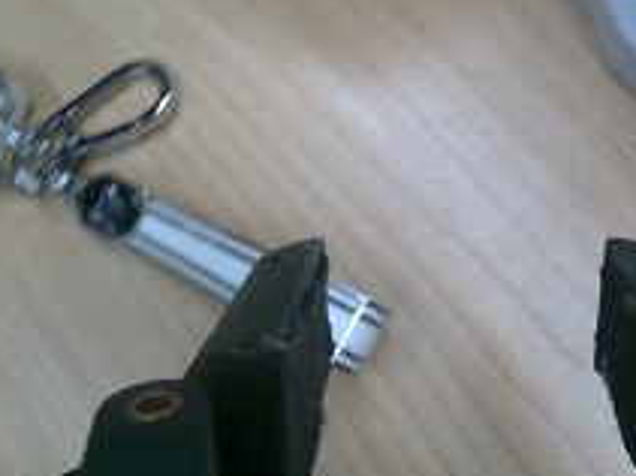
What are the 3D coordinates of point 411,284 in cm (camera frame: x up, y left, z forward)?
(-1.2, -2.5, 16.9)

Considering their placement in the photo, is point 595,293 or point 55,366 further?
point 55,366

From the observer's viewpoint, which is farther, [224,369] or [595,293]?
[595,293]

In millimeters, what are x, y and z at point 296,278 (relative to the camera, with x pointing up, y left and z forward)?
(-6, 3, 92)

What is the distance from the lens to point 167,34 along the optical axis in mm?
202

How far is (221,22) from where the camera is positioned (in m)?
0.200

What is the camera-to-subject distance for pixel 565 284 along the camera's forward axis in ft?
0.528

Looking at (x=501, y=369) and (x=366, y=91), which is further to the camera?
(x=366, y=91)

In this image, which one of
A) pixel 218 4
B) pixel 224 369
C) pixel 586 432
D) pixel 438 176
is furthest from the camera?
pixel 218 4

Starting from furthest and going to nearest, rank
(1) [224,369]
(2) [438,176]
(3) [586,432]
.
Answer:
(2) [438,176]
(3) [586,432]
(1) [224,369]

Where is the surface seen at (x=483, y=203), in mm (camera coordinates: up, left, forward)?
(9, -44, 171)

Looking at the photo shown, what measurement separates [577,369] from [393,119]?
8.3cm

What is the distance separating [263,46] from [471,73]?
0.061m

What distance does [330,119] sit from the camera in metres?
0.185

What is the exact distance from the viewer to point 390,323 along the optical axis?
0.168 metres

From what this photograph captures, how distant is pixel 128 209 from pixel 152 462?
0.128 m

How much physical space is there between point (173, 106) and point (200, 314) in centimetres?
6.0

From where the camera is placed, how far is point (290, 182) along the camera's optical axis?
183 millimetres

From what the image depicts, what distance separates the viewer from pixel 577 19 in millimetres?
178

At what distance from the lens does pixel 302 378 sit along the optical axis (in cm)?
8.2

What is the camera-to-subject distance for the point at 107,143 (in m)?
0.193

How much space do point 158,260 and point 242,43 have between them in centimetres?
6.8
